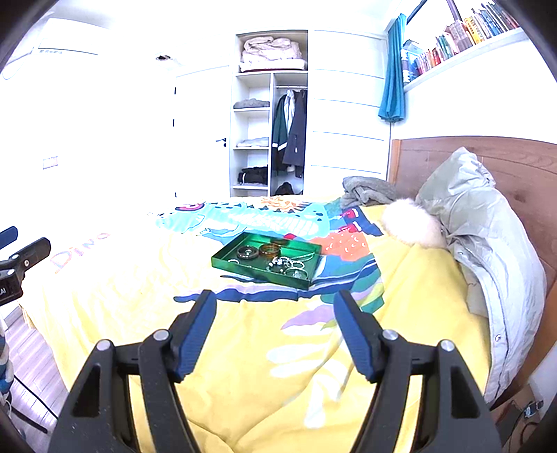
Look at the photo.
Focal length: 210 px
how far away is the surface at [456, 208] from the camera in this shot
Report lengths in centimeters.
35.2
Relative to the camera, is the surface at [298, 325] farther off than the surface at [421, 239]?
No
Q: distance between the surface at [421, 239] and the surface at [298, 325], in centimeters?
41.3
